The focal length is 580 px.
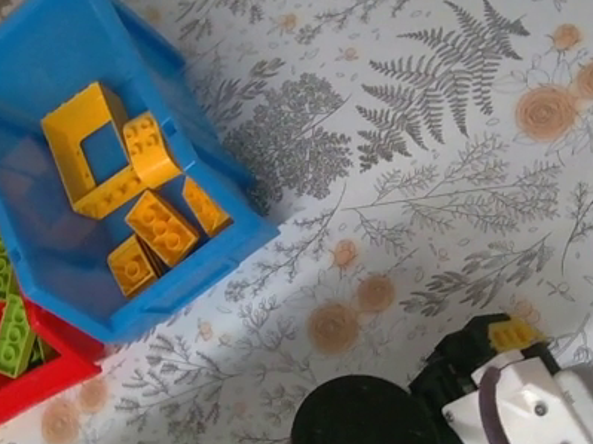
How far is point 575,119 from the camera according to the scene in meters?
0.390

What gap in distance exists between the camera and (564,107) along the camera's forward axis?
0.394 metres

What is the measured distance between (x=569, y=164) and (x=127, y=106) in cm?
37.4

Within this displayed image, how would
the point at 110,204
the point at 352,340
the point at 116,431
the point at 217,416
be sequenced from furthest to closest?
the point at 110,204, the point at 116,431, the point at 217,416, the point at 352,340

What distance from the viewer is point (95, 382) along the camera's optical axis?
1.634ft

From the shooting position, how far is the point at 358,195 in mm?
440

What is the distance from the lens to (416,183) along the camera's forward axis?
16.72 inches

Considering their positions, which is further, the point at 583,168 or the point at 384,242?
the point at 384,242

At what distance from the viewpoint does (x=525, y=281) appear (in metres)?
0.380

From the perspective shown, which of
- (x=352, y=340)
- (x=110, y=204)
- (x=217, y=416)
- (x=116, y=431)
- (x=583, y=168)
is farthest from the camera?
(x=110, y=204)

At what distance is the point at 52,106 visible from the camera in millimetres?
528

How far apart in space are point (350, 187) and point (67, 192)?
0.241m

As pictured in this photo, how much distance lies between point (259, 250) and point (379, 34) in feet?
0.638

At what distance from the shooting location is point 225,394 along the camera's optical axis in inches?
17.67

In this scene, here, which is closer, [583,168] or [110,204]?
[583,168]

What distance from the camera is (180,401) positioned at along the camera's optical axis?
0.462 m

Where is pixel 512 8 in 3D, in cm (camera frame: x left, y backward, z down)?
(-15.9, -42.5, -15.8)

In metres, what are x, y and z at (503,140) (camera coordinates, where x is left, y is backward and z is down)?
(-0.147, -0.406, -0.058)

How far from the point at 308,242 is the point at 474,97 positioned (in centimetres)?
16.4

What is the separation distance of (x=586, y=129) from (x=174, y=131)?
275 millimetres

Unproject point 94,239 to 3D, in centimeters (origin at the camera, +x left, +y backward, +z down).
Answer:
(16.7, -49.6, 1.5)

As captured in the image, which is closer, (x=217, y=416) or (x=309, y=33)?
(x=217, y=416)

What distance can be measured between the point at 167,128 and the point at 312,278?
0.151m
